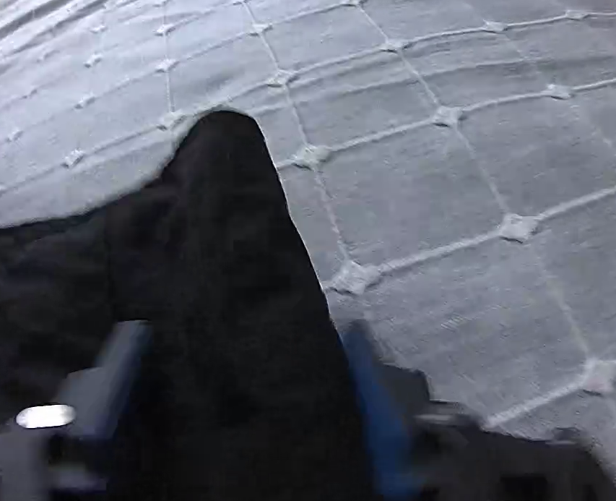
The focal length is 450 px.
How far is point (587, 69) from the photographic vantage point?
21.1cm

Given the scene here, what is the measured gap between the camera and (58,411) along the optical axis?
0.234 feet

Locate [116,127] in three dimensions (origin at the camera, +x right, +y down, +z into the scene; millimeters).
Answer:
(-121, -77, 257)

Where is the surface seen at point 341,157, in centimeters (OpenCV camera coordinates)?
(1.6, -4.3, 20.6)

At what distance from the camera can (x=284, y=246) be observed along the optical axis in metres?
0.140

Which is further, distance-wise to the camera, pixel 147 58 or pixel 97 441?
pixel 147 58

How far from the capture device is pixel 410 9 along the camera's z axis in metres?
0.272

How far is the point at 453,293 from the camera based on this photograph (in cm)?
16.0

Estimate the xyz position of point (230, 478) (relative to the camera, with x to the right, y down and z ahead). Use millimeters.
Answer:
(-19, 64, 111)

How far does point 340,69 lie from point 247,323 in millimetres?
176

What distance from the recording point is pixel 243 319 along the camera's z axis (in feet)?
0.423

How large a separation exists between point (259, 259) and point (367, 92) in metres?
0.136

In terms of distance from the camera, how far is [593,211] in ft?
0.541

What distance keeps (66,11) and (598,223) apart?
564mm

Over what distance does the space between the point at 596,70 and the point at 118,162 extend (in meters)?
0.290

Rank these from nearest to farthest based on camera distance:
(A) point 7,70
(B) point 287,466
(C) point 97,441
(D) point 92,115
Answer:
(C) point 97,441
(B) point 287,466
(D) point 92,115
(A) point 7,70

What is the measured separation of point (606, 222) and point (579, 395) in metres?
0.076

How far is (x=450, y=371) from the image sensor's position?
144mm

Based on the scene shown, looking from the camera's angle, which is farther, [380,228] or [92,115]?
[92,115]

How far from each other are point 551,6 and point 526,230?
0.201 metres

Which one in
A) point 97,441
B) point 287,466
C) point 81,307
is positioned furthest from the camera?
point 81,307

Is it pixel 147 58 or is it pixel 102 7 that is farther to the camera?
pixel 102 7

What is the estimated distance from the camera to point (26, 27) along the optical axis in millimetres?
437
